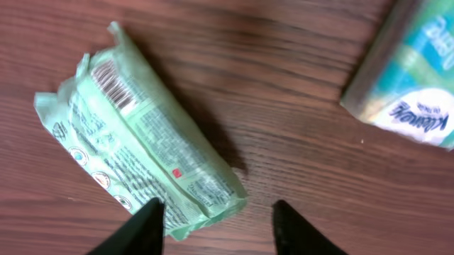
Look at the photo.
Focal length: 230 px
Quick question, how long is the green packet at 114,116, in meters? 0.113 m
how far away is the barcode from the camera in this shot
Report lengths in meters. 0.115 m
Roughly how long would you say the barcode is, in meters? 0.024 m
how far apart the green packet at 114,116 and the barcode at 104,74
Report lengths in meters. 0.022 m
